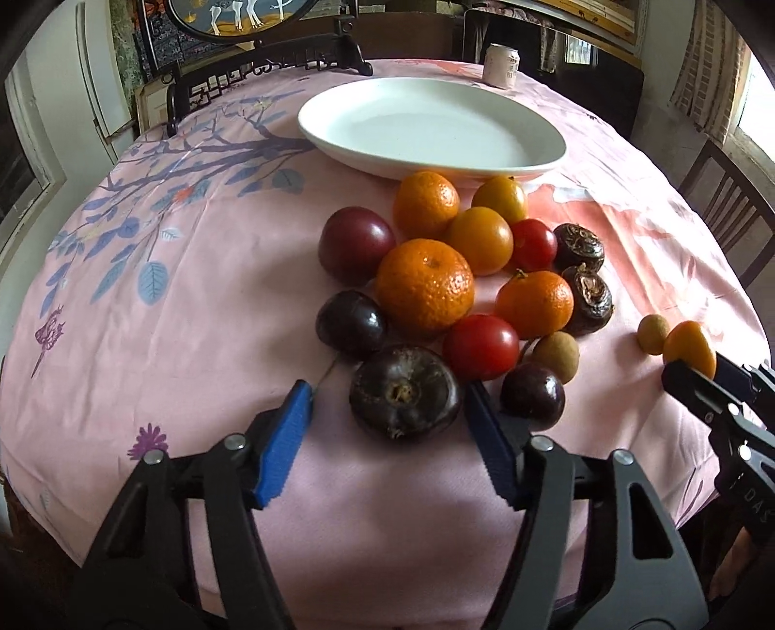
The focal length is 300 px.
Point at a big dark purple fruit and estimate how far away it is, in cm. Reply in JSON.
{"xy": [405, 392], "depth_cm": 10.5}
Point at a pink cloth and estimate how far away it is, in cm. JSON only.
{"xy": [173, 303], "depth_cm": 14.9}
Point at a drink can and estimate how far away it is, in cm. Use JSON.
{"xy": [507, 64], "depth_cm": 37.4}
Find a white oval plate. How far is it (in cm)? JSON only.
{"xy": [394, 128], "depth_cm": 25.6}
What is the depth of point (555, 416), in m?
0.099
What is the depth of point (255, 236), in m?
0.179
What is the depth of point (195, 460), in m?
0.068
